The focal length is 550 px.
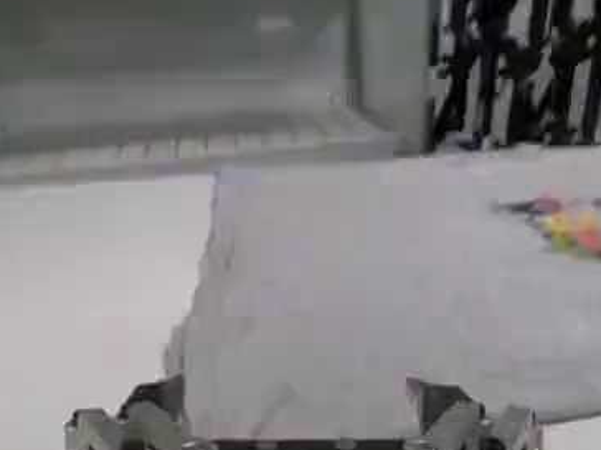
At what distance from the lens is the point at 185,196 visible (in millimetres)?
589

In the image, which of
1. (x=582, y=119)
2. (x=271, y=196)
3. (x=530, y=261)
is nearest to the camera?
(x=530, y=261)

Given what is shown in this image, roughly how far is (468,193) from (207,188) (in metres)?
0.279

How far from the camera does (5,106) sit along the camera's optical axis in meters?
1.253

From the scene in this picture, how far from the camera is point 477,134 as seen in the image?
118.9 centimetres

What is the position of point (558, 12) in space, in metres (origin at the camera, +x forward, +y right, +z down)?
(1.153, 0.515, -0.425)

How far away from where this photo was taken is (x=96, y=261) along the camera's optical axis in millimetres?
446

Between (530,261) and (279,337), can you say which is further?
(530,261)

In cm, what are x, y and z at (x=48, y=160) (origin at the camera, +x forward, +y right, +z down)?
(103.0, -48.9, -12.4)

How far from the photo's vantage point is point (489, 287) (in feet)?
1.236

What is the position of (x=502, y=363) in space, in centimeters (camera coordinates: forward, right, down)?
(29.8, 10.8, 7.5)

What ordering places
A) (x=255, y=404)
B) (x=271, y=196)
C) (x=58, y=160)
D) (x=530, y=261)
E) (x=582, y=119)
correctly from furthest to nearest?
(x=582, y=119)
(x=58, y=160)
(x=271, y=196)
(x=530, y=261)
(x=255, y=404)

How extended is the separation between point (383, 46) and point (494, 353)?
899 mm

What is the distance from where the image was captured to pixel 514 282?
38.0 cm

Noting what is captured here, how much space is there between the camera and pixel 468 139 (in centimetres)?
130.6

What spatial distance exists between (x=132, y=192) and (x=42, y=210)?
3.93 inches

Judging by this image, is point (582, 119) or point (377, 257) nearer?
point (377, 257)

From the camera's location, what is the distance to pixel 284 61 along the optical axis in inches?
52.44

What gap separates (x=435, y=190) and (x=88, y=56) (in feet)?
3.252

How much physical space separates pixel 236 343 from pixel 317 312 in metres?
0.060

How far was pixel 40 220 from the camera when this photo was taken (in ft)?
1.769

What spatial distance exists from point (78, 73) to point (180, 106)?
0.246m
